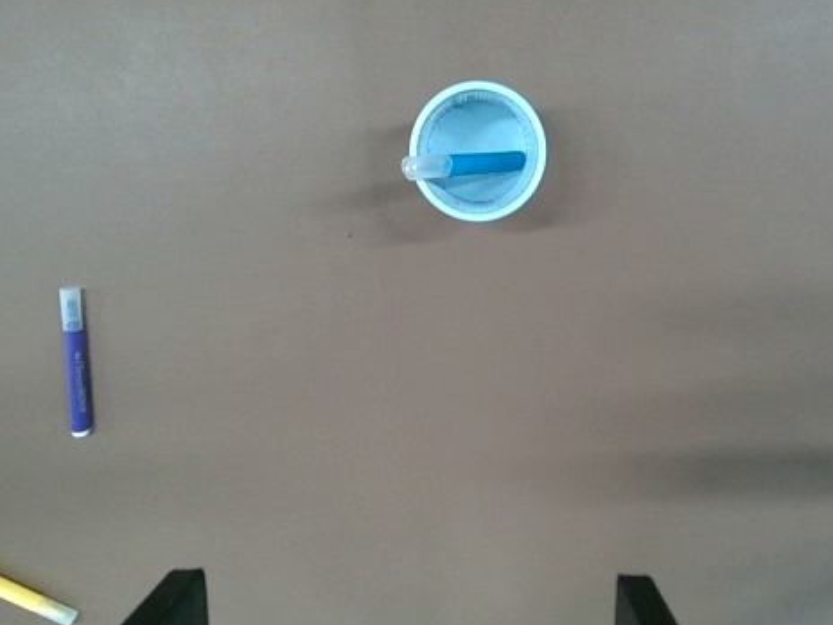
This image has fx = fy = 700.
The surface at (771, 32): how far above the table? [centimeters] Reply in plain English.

Relative to the table, the height of the surface at (771, 32) is 0 cm.

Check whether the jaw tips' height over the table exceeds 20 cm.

Yep

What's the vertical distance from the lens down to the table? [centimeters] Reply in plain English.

The lens's height over the table is 57 cm.

